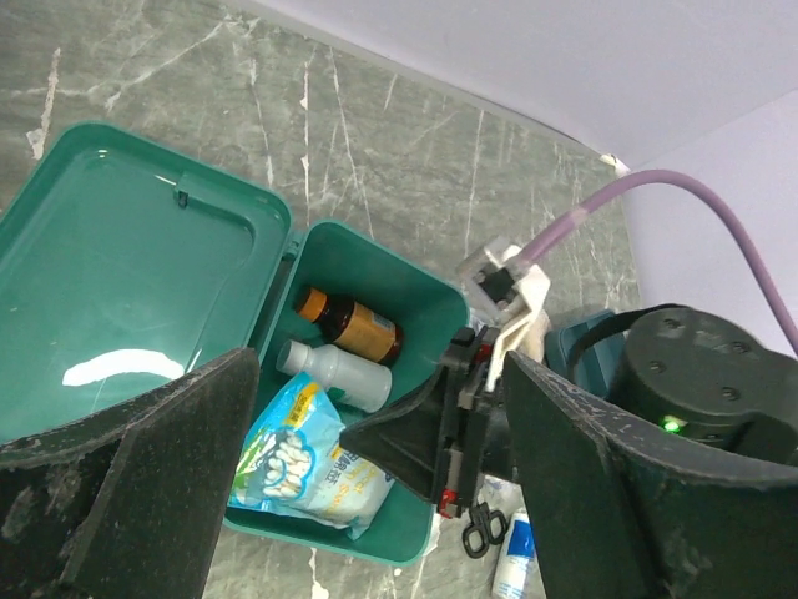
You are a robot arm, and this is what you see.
Quick one: fingertip distance to the lid at (140, 252)? Reply in plain English. Estimated at 9.9 inches.
How much lateral travel brings the tool tip in line with the brown bottle at (347, 323)? Reply in plain English. I'd say 1.9 inches left.
How much reach is still needed along the approach axis to get level with the brown bottle at (347, 323)? Reply in plain English. 7.3 inches in the pointing direction.
Looking down the gripper's axis, how far ahead of the tips is the white bottle at (364, 381)? Reply in plain English. 5.7 inches or so.
Where does the white bottle at (364, 381) sit laterally compared with the fingertips? Reply in plain English. That's 1.3 inches left.
